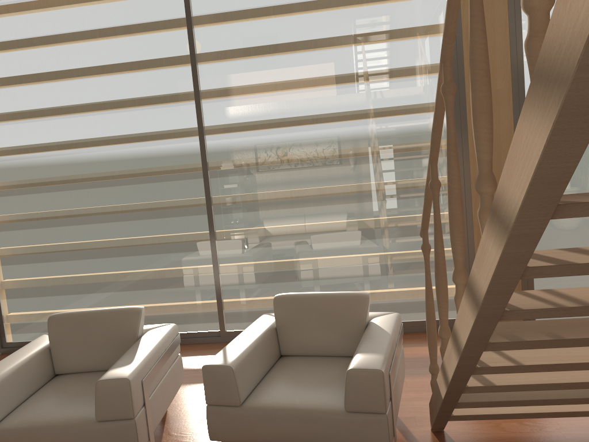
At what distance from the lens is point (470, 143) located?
416 cm

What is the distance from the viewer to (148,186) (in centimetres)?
453

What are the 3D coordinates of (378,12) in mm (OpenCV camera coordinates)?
(683, -1685, 4134)

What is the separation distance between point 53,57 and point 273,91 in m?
1.99

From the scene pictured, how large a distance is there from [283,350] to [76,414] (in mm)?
1135

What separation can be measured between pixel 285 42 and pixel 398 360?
8.99ft

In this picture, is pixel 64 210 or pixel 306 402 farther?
pixel 64 210

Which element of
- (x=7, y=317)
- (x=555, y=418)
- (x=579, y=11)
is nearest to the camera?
(x=579, y=11)

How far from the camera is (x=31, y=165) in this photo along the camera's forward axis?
4628 mm

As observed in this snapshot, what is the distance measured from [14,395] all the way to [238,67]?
2927 mm

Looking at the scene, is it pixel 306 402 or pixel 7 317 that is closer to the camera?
pixel 306 402

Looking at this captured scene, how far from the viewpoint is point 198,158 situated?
445 centimetres

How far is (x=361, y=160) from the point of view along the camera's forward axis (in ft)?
14.0

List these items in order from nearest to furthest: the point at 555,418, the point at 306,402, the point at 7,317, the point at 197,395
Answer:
the point at 306,402, the point at 555,418, the point at 197,395, the point at 7,317

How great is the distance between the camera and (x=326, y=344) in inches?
115

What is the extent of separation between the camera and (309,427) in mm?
2343

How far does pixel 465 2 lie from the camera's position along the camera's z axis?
4.05 m

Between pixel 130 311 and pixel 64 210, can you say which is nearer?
pixel 130 311

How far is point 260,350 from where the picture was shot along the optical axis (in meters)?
2.76

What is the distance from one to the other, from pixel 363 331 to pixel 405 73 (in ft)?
7.52

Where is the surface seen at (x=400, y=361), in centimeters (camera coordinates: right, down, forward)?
(59, 78, 283)

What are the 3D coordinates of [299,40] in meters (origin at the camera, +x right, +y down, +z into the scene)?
(0.04, -1.49, 4.22)

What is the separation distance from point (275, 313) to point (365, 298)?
55cm
